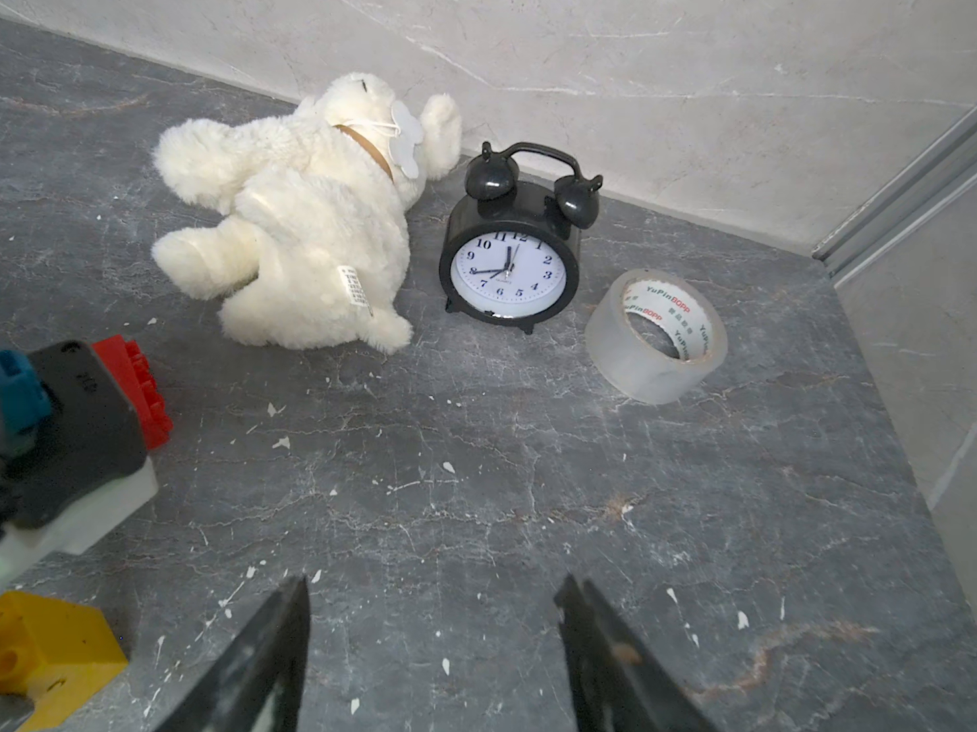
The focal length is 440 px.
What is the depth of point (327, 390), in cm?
31.2
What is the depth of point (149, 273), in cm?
33.6
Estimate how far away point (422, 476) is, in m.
0.294
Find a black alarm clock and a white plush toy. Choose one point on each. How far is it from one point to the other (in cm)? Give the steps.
Black alarm clock: at (516, 222), depth ≈ 28.5 cm
White plush toy: at (315, 178), depth ≈ 24.8 cm
Offset across the image ≈ 12.0 cm
Depth offset = 28.5 - 24.8 = 3.7 cm
Distance = √(offset across the image² + depth offset²) = √(12.0² + 3.7²) = 12.6 cm
